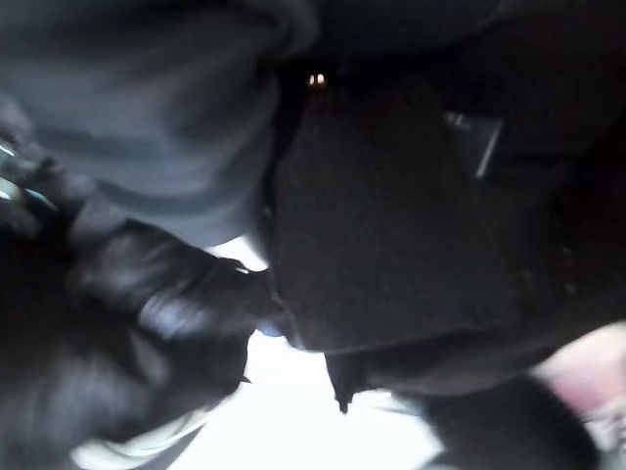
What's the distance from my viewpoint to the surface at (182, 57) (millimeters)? around 80 mm
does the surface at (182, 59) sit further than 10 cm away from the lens nope
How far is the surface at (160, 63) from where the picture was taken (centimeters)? around 7.9 cm
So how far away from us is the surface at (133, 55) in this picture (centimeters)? around 7.5 cm
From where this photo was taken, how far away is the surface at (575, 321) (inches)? around 7.2 in
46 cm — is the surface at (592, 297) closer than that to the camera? yep
